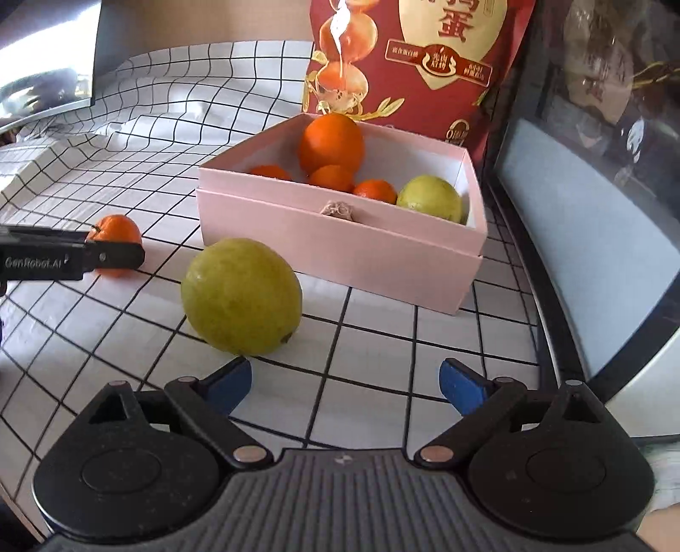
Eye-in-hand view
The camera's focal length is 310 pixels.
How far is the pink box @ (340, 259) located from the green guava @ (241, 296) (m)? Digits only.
0.086

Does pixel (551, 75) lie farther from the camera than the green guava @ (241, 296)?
Yes.

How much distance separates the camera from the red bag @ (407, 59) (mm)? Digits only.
279

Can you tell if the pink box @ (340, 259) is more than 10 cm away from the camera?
Yes.

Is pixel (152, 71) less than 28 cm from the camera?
No.

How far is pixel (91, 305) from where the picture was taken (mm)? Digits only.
175

